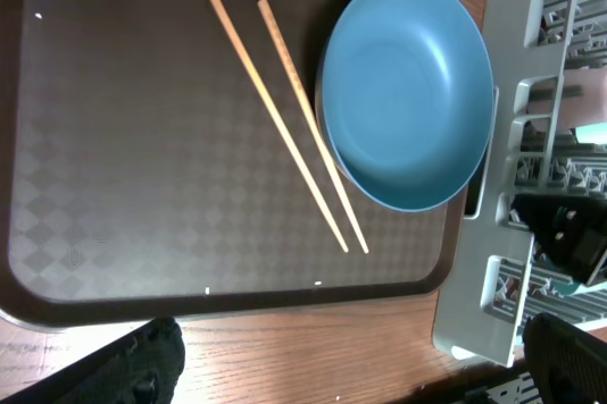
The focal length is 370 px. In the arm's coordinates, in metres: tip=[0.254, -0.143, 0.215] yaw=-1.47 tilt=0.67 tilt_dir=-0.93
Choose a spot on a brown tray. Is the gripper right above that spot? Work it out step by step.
Brown tray: pixel (151, 208)
Where the gripper would land: (182, 215)
Error right in the image ≈ -0.020 m
Error up in the image ≈ 0.007 m
Image right, in the arm's axes = (cos(yaw), sin(yaw)) = (cos(-1.47), sin(-1.47)) = (0.101, -0.995)
Image up, in the arm's axes = (-sin(yaw), cos(yaw)) = (0.995, 0.101)
Move = error right × image right + error up × image up = -0.020 × (0.101, -0.995) + 0.007 × (0.995, 0.101) = (0.005, 0.021) m
Target = tip + move = (0.254, -0.143) + (0.005, 0.021) = (0.259, -0.122) m
Length of the move = √(0.005² + 0.021²) = 0.022 m
Lined up (within 0.02 m)? 0.022 ≥ 0.02, so no
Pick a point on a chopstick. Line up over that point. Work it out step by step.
Chopstick: pixel (285, 132)
Where the gripper would land: (182, 215)
Error right in the image ≈ 0.084 m
Error up in the image ≈ 0.066 m
Image right, in the arm's axes = (cos(yaw), sin(yaw)) = (cos(-1.47), sin(-1.47)) = (0.101, -0.995)
Image up, in the arm's axes = (-sin(yaw), cos(yaw)) = (0.995, 0.101)
Move = error right × image right + error up × image up = 0.084 × (0.101, -0.995) + 0.066 × (0.995, 0.101) = (0.074, -0.077) m
Target = tip + move = (0.254, -0.143) + (0.074, -0.077) = (0.328, -0.220) m
Length of the move = √(0.074² + (-0.077)²) = 0.107 m
Lined up to begin with (within 0.02 m)? 0.107 ≥ 0.02, so no
